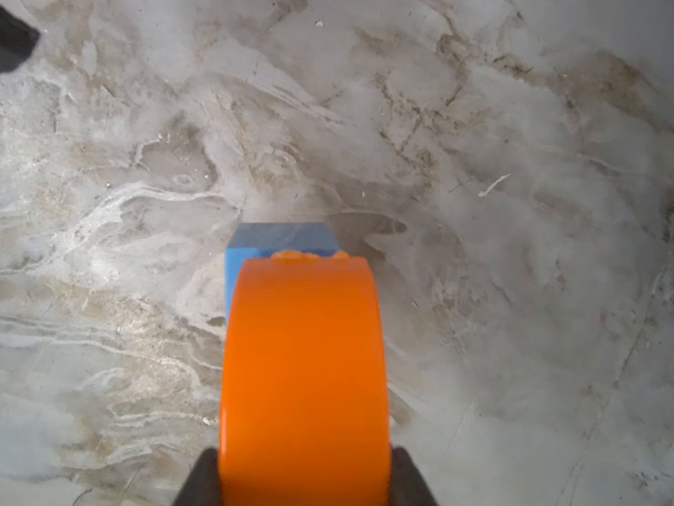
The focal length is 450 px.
The camera sees the orange dome located at (304, 394) at a depth of 87 millimetres.
The distance from the camera to point (385, 1) is 202 millimetres.
A straight line from the orange dome located at (304, 394) to point (81, 313) would be 171 millimetres long.
